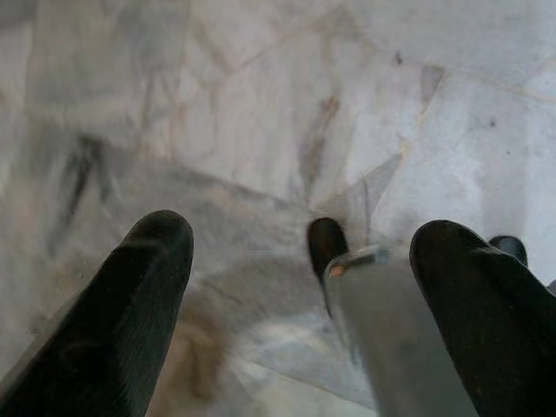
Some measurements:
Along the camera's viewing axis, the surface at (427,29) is 0.610 metres out.
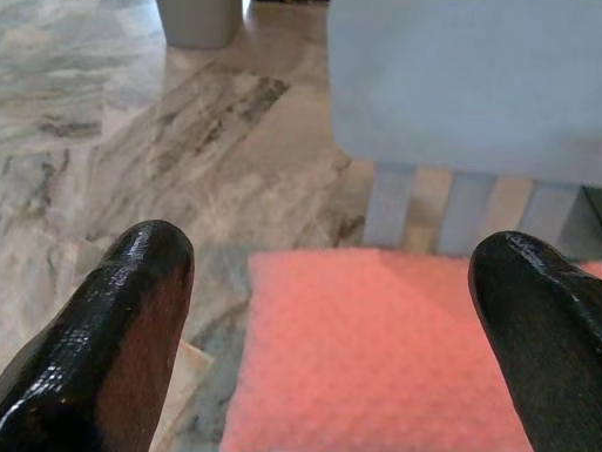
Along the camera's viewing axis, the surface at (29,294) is 0.959 metres out.
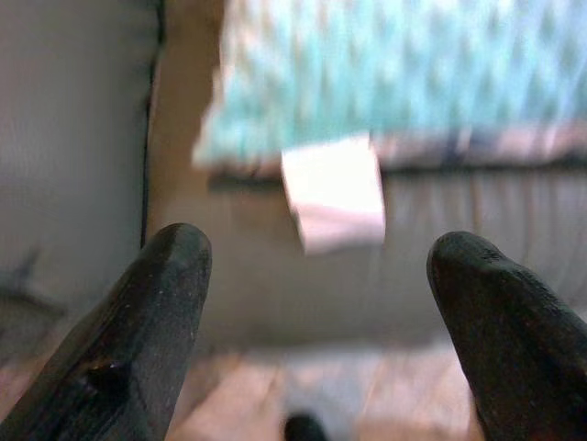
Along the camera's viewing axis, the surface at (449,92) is 0.190 metres out.
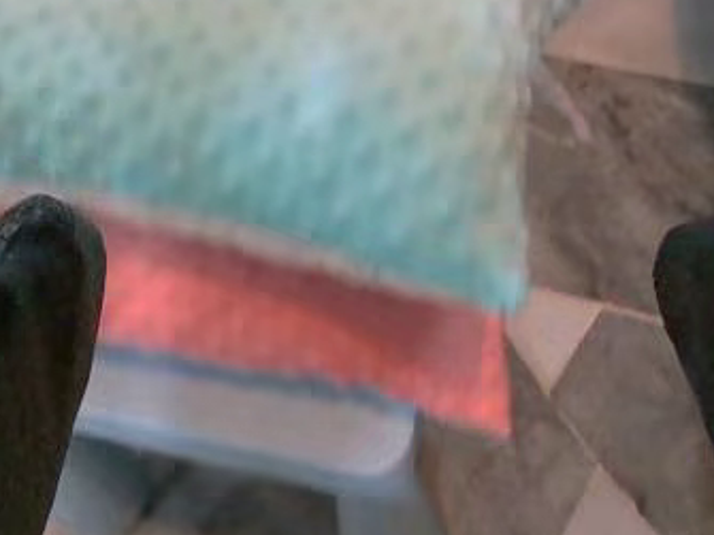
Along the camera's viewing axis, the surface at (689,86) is 0.980 metres out.
